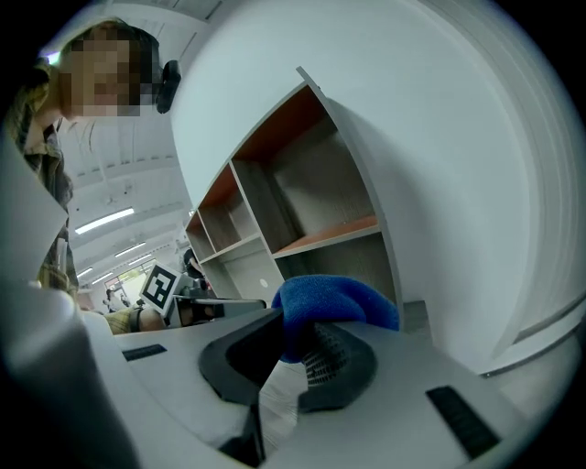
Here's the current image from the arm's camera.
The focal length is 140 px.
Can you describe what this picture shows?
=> A gripper with black fingers is at a soft blue item in front of a shelf unit against a white wall, with a person with a blurred face at the upper left.
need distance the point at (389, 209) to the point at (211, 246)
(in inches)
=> 35.1
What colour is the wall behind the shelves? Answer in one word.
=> White
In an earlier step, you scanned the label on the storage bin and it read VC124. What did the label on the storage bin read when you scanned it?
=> The storage bin's label read VC124.
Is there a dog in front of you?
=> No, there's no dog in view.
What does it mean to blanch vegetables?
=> Boil briefly, then cool in ice water
